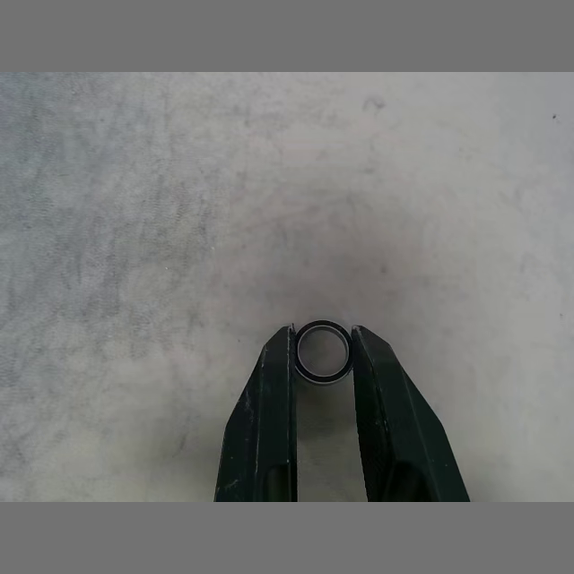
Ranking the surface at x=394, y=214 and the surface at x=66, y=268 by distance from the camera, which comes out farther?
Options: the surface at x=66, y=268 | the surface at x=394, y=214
the surface at x=394, y=214

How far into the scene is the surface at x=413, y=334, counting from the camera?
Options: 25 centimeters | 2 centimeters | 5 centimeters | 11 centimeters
11 centimeters

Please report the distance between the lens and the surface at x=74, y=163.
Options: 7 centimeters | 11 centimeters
11 centimeters

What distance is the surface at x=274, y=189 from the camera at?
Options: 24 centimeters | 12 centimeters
12 centimeters

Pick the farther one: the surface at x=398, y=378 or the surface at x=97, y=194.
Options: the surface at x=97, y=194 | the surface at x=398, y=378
the surface at x=97, y=194

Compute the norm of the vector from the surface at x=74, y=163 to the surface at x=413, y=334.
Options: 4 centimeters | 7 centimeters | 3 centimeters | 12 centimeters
12 centimeters

